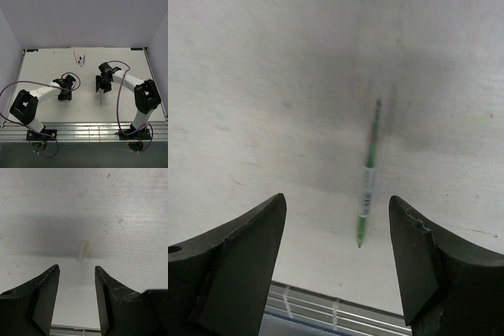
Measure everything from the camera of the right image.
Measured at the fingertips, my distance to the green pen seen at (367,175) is 5.1 cm.
